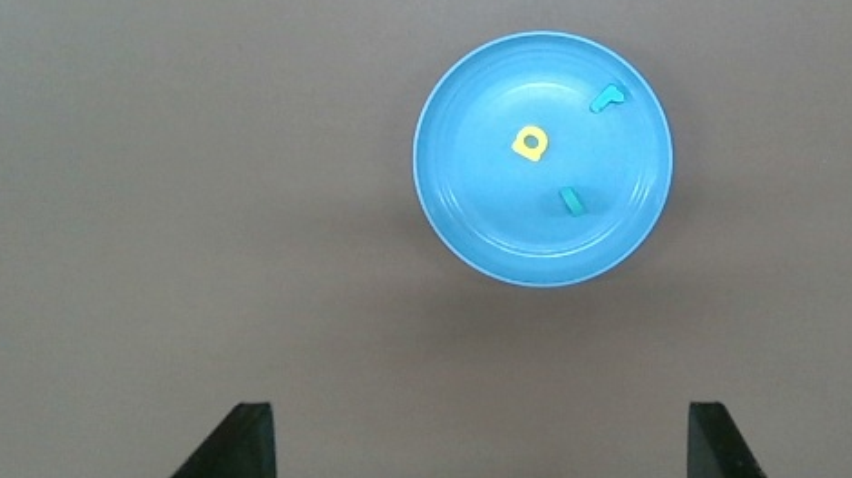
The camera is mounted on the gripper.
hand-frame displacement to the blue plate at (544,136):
right: 2.3 cm, then up: 4.1 cm, then forward: 39.0 cm
